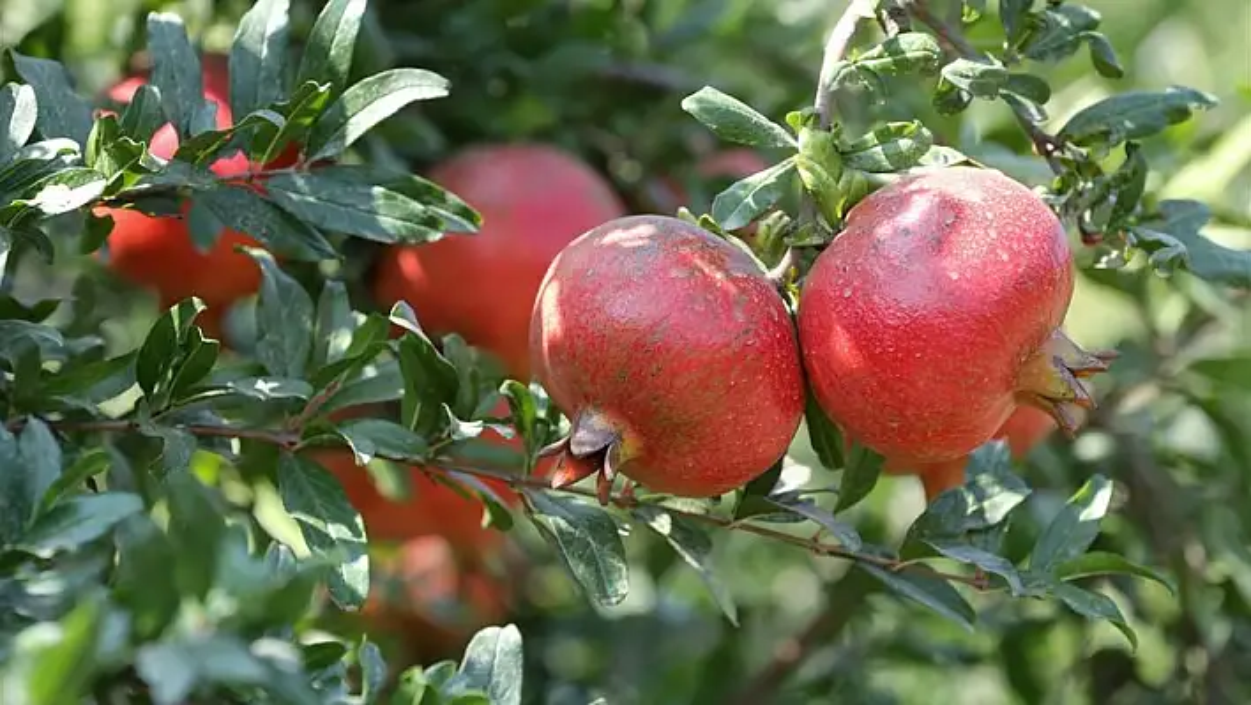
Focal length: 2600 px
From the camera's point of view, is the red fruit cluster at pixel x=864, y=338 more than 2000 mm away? no
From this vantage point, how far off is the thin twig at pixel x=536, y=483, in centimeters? ~77.6 cm
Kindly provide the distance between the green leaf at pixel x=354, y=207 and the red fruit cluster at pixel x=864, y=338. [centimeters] ~17.7 cm
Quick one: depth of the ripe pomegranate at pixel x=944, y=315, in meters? ~0.697 m
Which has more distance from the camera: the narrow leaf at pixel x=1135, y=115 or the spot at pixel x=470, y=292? the spot at pixel x=470, y=292
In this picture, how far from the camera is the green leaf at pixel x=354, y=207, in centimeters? ~79.1 cm
